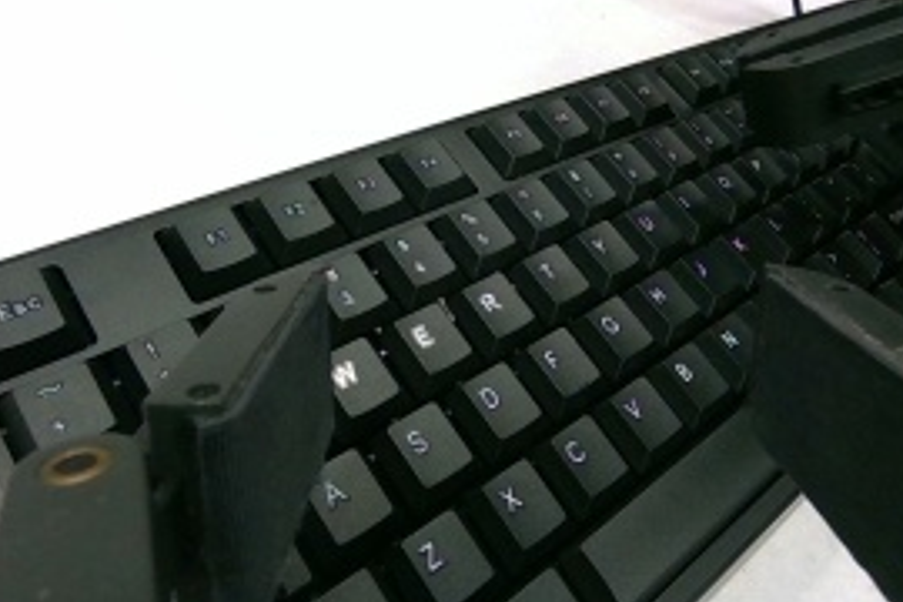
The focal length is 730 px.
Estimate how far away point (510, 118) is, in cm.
20.3
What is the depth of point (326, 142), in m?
0.209
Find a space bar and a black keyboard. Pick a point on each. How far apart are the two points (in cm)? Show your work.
Space bar: pixel (630, 556), depth ≈ 14.3 cm
Black keyboard: pixel (546, 239), depth ≈ 18.5 cm
Difference across the image ≈ 6.5 cm
Depth difference = 18.5 - 14.3 = 4.2 cm
Distance = √(difference across the image² + depth difference²) = √(6.5² + 4.2²) = 7.7 cm
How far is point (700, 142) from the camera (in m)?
0.226
